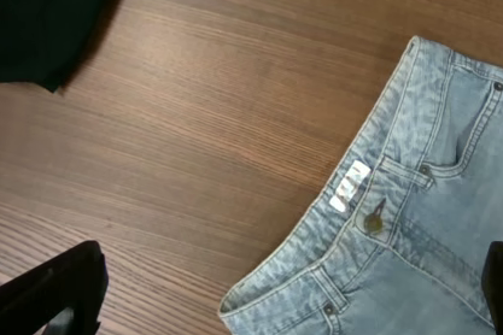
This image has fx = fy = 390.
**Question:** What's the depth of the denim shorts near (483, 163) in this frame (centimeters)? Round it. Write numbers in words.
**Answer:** thirty-eight centimetres

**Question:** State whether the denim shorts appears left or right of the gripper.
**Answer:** right

